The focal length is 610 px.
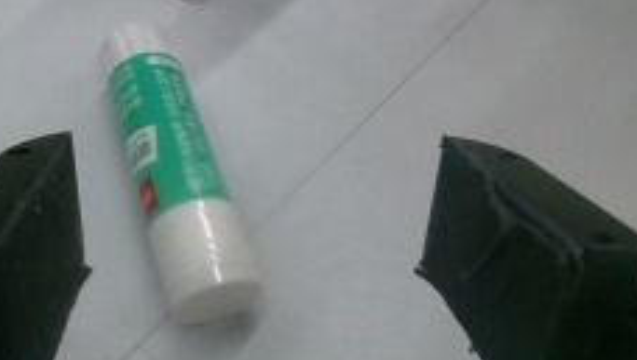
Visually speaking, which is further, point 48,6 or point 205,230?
point 48,6

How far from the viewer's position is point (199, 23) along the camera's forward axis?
0.231m

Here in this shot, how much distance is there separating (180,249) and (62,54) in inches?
4.05

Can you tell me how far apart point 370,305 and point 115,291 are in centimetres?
7.4

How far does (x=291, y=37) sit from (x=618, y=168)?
0.404 feet

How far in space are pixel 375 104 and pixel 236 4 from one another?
0.226 feet

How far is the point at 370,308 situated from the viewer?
7.02 inches

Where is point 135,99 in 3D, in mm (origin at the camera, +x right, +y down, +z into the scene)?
(-54, -24, 177)

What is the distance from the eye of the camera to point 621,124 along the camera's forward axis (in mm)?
241

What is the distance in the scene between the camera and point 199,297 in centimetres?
14.8

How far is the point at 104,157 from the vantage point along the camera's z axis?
189mm

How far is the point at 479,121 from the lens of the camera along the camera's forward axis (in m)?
0.229

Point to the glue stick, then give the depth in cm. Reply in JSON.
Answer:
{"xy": [177, 174], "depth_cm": 16.2}

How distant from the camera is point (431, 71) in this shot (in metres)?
0.239

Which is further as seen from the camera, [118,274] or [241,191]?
[241,191]

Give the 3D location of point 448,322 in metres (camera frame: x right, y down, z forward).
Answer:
(0.037, 0.042, 0.181)

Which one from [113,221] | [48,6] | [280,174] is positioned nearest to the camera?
[113,221]

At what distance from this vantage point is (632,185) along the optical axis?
22.5 cm
